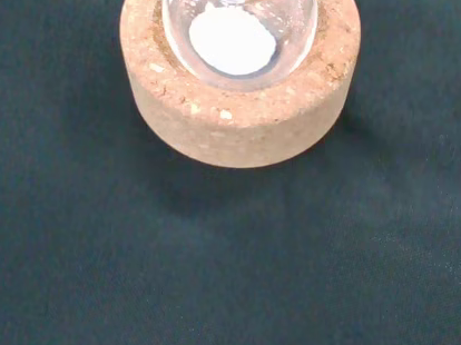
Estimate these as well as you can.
is the little white powder more than 1 centimetre across
Answer yes or no. Answer: Yes.
The spot occupied by the small round-bottom flask located at x=239, y=8 is where the little white powder located at x=227, y=36 needs to end up; what move in the camera's left/right, up/down and forward/back directions gets it there? Answer: 0.4 centimetres to the right, 0.7 centimetres up, 0.7 centimetres back.
